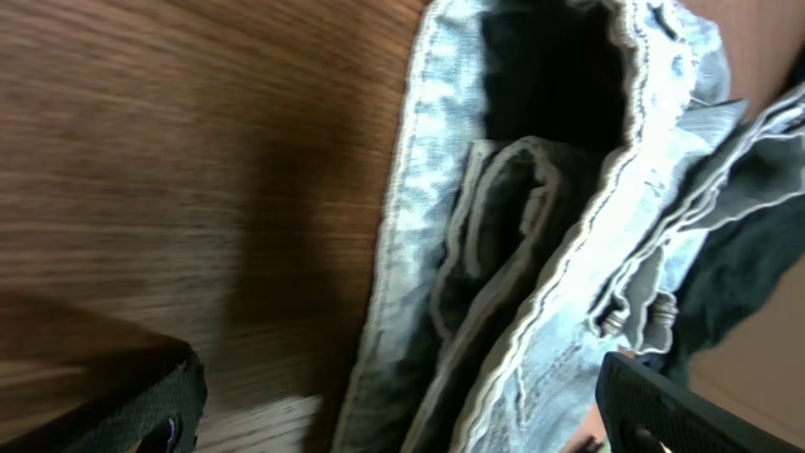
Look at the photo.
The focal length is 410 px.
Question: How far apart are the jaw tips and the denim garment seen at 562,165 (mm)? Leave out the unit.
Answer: 66

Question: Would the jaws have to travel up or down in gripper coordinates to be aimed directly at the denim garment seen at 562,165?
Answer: up

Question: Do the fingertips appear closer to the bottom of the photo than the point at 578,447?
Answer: no

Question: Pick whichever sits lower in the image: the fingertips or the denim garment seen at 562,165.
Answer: the fingertips

